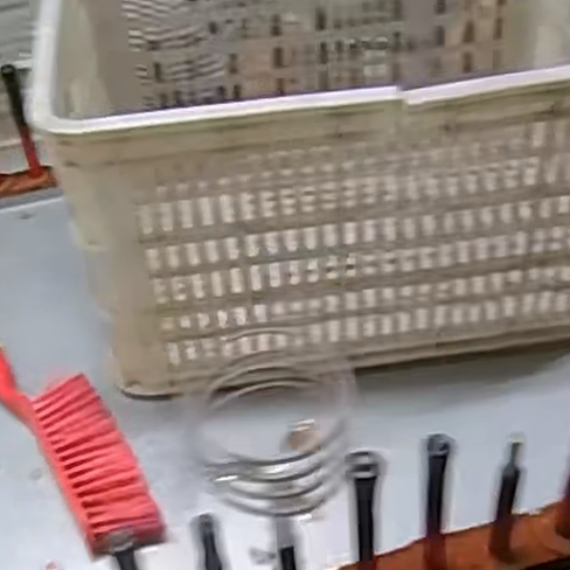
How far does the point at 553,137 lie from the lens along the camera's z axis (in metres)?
0.69

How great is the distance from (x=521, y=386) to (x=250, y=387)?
0.897 ft

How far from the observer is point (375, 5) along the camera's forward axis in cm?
95.0

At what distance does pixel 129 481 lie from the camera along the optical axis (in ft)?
2.29

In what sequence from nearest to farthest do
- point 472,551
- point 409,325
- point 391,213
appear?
point 472,551 → point 391,213 → point 409,325

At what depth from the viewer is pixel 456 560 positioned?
63.1cm

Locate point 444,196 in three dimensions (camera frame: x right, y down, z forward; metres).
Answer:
(0.126, -0.070, 0.708)

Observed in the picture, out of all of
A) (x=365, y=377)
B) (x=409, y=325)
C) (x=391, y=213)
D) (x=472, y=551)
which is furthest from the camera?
(x=365, y=377)

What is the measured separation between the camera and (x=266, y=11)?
94.3 cm

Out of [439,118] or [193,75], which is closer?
[439,118]

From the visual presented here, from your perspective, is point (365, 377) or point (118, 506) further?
point (365, 377)

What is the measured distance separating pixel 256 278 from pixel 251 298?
0.02 m

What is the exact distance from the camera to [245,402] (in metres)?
0.81

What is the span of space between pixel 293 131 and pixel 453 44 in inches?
15.26

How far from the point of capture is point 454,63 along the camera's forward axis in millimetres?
977

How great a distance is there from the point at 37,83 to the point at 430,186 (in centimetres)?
31.0

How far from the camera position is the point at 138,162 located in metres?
0.65

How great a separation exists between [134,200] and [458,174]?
0.25 metres

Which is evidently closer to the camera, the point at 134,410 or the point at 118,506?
the point at 118,506

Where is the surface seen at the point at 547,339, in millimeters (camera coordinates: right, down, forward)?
(245, 51, 830)

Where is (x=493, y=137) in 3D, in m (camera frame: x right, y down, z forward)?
(0.159, -0.113, 0.685)

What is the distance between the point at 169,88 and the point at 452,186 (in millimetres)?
379

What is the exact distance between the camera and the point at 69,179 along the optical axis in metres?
0.68
